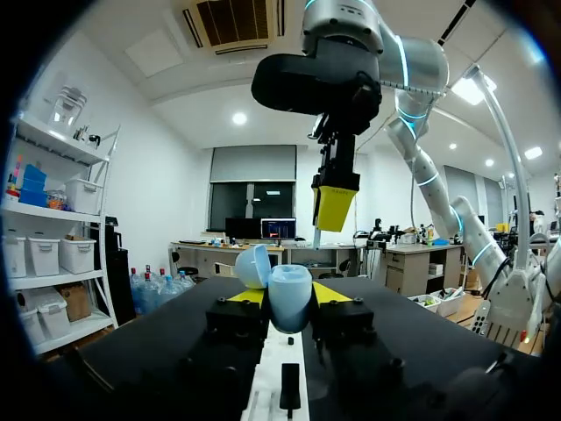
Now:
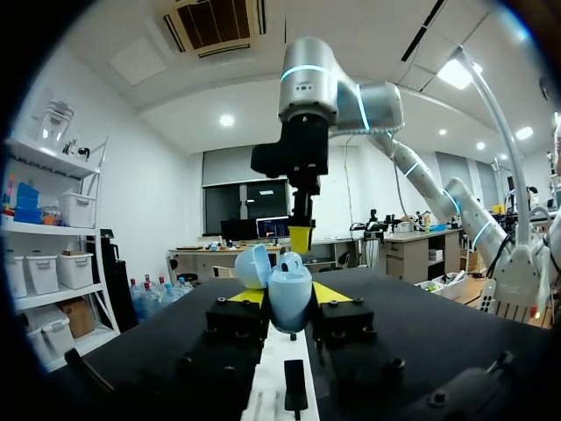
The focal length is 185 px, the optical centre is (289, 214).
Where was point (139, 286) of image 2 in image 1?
[139, 276]
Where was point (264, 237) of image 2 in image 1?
[267, 237]
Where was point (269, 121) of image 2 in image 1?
[282, 123]
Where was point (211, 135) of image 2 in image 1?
[223, 132]
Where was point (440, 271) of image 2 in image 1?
[439, 285]
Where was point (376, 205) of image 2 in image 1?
[381, 215]
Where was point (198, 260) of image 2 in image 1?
[200, 255]
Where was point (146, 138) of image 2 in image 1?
[158, 129]
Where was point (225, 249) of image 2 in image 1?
[228, 246]
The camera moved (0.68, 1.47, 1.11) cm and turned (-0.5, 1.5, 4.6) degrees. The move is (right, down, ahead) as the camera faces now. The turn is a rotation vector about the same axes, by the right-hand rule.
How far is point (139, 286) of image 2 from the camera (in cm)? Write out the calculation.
Match in image 1: (139, 276)
Lens distortion: too large to triangulate
Depth ≈ 133.9 cm
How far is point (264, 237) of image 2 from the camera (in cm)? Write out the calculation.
Match in image 1: (267, 237)
Lens distortion: small
With the camera's turn undone = (267, 237) rotated by (0.5, -1.5, -4.6) degrees = (264, 237)
Shift in x = 264 - 264 = 0 px, too small to triangulate
Depth ≈ 283.0 cm
